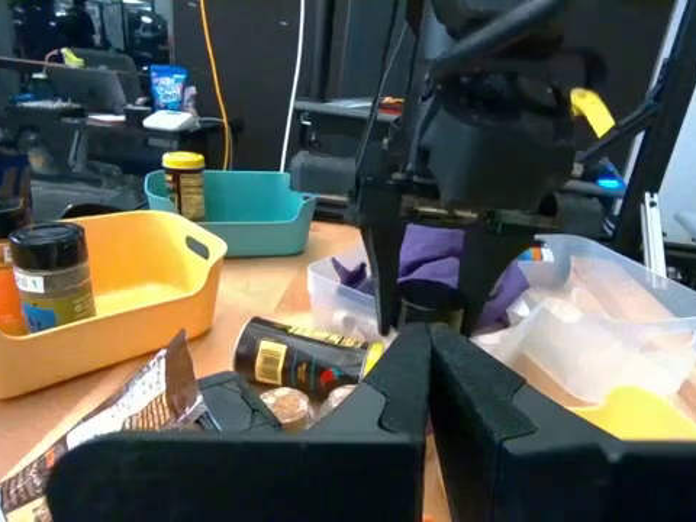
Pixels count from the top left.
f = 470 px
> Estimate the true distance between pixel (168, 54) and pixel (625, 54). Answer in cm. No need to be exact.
Around 263 cm
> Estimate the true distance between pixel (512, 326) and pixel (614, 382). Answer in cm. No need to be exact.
Around 9 cm
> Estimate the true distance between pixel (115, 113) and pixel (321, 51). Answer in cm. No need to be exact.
Around 138 cm
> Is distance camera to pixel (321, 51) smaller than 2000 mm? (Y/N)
Y
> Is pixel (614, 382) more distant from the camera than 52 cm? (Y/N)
N
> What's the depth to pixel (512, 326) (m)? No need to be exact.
Around 0.40 m
